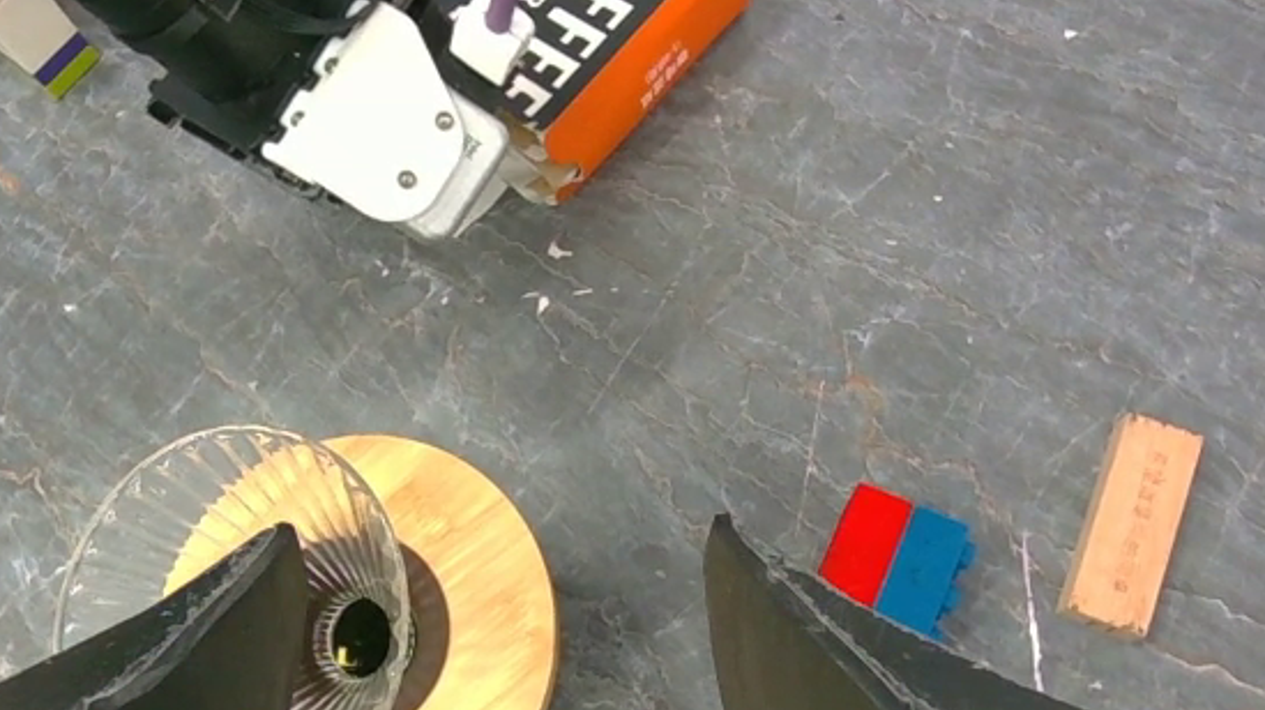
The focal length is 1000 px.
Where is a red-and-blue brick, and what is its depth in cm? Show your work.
Position in the image: (902, 545)
Edges: (839, 527), (955, 585)
Size in the image = sqrt((955 - 839)^2 + (585 - 527)^2) = 130 px
Actual size: about 4.0 cm
Distance from the camera = focal length * actual size / size in the image = 1000 * 4.0 / 130 = 30.8 cm
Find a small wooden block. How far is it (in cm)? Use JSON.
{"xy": [1132, 522], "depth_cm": 33.3}
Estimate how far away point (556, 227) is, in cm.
42.6
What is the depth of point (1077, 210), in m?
0.388
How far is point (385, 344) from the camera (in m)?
0.422
